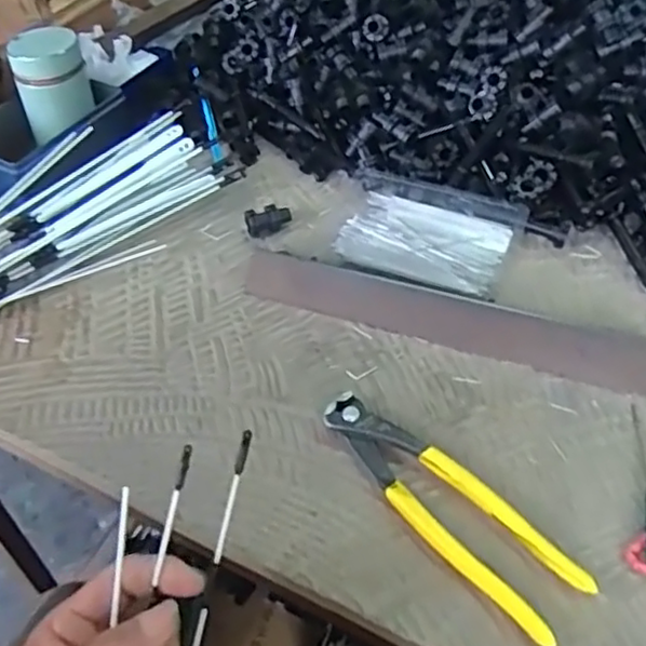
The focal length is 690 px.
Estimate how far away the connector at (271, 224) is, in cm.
57.4
